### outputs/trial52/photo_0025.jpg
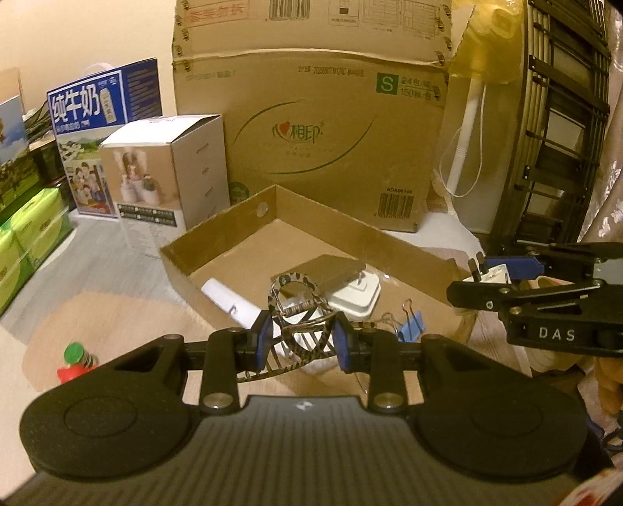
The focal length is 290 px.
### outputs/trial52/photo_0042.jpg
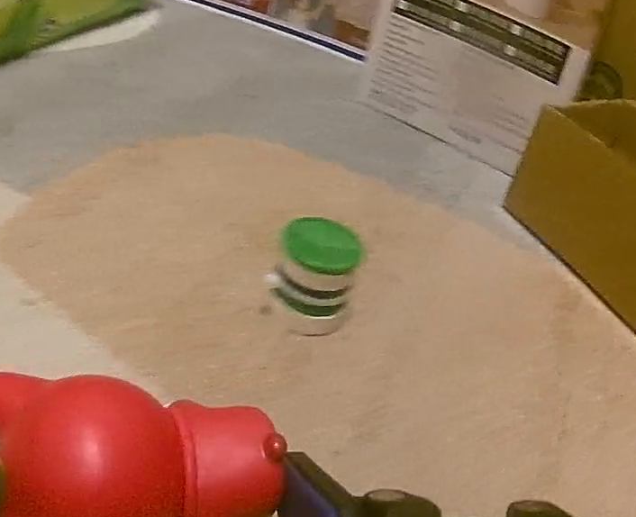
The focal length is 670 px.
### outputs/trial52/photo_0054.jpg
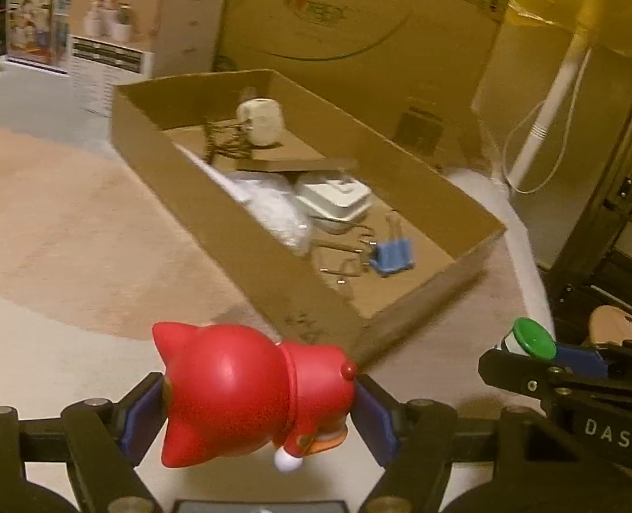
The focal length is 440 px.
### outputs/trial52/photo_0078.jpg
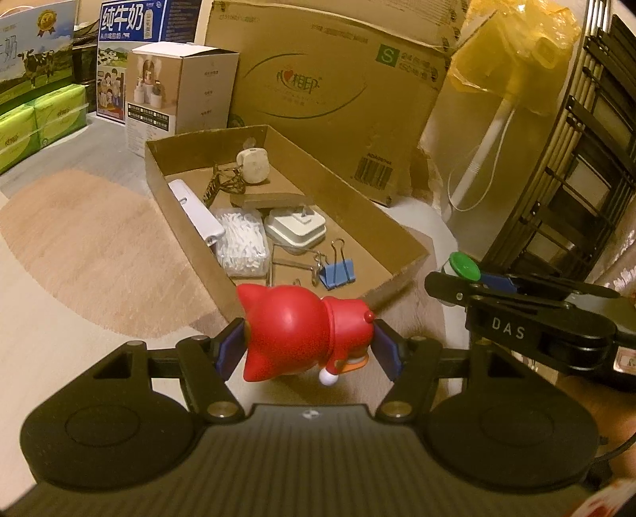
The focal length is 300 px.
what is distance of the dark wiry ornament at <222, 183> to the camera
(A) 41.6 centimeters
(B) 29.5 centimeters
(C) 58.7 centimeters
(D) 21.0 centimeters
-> A
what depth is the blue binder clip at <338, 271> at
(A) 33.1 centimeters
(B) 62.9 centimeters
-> A
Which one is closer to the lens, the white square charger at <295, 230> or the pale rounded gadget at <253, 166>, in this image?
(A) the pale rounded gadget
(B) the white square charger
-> B
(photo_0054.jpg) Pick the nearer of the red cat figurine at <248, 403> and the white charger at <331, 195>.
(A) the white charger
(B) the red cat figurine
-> B
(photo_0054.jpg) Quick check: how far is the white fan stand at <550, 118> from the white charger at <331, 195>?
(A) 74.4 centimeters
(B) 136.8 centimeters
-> A
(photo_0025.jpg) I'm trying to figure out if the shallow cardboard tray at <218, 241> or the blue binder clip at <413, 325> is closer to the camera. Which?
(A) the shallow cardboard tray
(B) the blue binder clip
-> B
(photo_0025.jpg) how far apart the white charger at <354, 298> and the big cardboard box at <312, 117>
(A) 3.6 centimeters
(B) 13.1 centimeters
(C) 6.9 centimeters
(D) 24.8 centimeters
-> D
